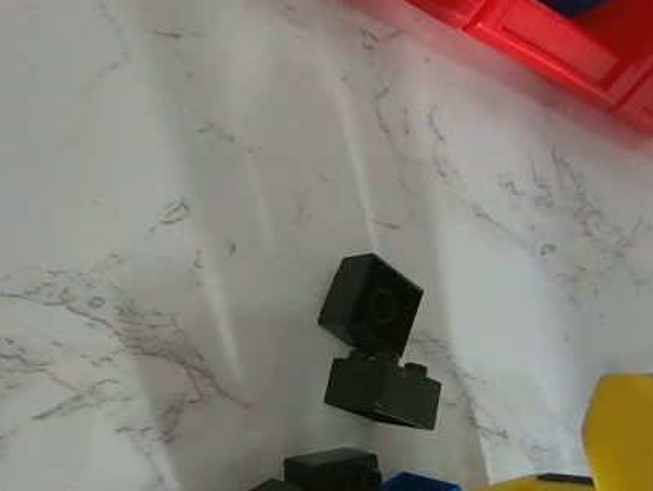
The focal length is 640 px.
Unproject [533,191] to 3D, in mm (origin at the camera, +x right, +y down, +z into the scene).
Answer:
(116, -31, 371)

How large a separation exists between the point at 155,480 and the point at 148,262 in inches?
2.96

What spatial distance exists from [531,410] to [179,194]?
220 mm

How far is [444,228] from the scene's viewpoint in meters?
0.322

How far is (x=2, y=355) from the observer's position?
7.59 inches

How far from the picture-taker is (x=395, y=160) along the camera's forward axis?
308 mm

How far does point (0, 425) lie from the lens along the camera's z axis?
0.191 m

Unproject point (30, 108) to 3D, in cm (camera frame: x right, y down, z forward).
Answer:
(-10.1, -4.7, 20.5)

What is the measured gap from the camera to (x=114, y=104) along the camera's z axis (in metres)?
0.224

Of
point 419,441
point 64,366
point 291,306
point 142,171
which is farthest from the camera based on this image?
point 419,441

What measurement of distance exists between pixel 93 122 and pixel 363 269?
4.62 inches

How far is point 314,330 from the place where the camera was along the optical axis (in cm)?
26.8

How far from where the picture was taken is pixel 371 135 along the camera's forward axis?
300 mm

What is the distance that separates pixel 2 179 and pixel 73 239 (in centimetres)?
3.1

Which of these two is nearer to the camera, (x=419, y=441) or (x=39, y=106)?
(x=39, y=106)

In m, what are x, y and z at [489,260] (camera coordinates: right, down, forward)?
(0.083, 0.007, 0.340)

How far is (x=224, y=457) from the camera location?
236 millimetres

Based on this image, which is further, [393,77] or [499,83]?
[499,83]

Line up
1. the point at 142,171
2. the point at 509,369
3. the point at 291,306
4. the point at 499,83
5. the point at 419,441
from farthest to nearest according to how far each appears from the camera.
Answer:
the point at 499,83, the point at 509,369, the point at 419,441, the point at 291,306, the point at 142,171

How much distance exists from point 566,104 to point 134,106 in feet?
0.920

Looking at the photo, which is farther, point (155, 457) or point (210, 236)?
point (210, 236)

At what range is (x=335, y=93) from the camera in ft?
0.951

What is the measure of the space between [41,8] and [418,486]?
237 mm
